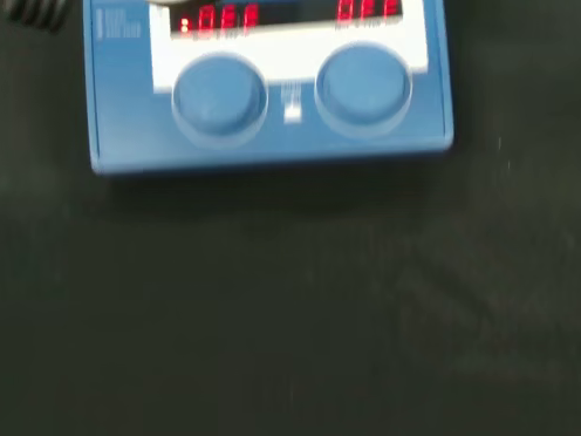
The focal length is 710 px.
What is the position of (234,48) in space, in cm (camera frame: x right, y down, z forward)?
(-2.8, -8.6, 36.3)

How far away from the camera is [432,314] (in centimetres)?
35.9

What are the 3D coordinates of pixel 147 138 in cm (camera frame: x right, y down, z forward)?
(-7.2, -4.0, 35.8)

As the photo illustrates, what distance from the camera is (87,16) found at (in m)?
0.375

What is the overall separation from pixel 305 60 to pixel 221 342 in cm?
14.8

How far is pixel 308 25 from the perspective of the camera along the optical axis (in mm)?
365

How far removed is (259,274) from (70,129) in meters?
0.131

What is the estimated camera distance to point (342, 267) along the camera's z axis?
36.6cm

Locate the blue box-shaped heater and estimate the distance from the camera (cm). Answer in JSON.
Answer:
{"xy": [270, 55], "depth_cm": 36.2}

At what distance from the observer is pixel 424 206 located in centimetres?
37.4

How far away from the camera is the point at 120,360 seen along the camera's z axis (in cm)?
35.8

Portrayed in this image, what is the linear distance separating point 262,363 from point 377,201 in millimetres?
103

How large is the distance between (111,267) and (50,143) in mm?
78

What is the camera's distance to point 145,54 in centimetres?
36.7

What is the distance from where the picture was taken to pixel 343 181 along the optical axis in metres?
0.379
